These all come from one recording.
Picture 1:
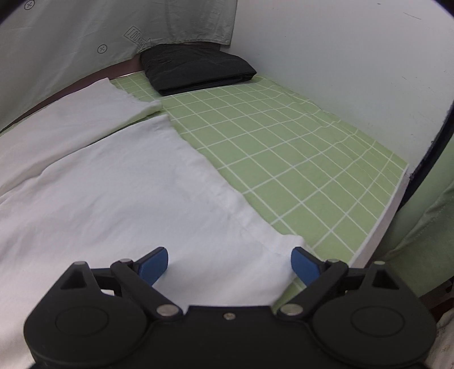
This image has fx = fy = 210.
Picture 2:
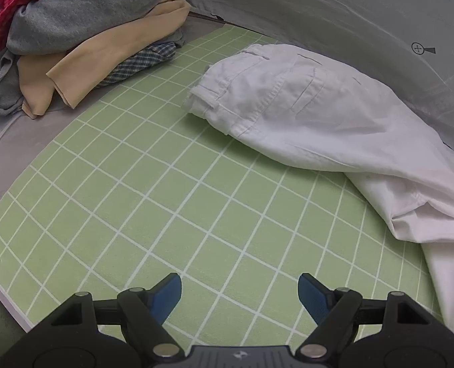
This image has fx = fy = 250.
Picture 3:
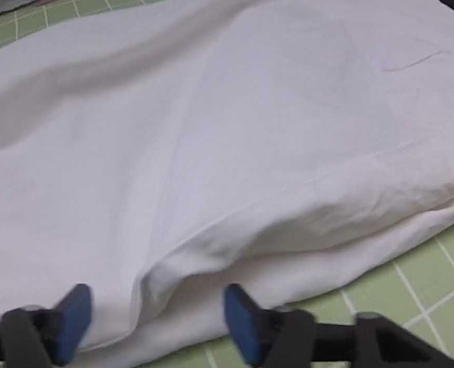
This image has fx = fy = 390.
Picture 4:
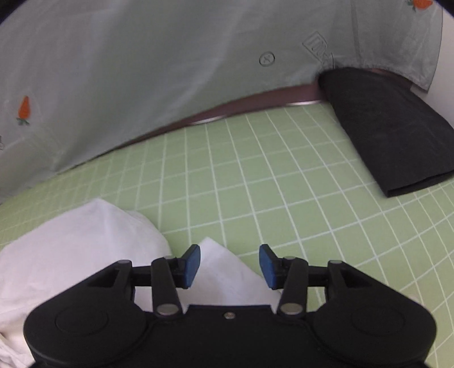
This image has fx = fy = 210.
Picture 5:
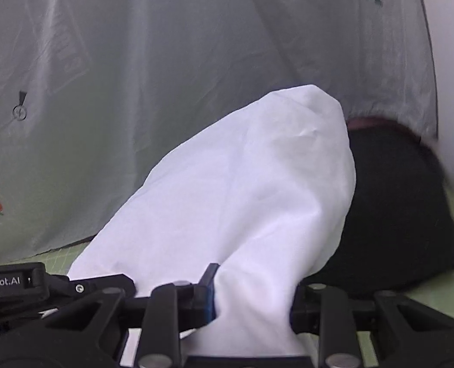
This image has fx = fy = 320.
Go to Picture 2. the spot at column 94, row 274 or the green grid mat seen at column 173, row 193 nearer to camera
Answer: the spot at column 94, row 274
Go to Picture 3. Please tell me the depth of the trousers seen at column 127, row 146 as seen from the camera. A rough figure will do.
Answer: 0.23 meters
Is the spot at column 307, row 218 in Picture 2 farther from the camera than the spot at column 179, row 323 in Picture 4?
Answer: yes
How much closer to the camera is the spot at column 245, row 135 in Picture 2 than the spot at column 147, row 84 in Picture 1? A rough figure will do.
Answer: 0.15 meters
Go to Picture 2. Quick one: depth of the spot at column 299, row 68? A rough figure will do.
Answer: 0.30 meters
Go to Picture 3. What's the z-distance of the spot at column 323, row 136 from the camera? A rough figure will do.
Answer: 0.24 meters
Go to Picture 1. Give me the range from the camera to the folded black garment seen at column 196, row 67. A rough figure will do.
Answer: 0.43 meters
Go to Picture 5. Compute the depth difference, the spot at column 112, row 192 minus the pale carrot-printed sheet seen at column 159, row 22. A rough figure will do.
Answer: 0.21 meters
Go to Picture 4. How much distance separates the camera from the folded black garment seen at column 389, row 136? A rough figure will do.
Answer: 0.24 meters
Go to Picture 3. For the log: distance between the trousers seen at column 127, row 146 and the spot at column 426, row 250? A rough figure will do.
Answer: 0.19 meters
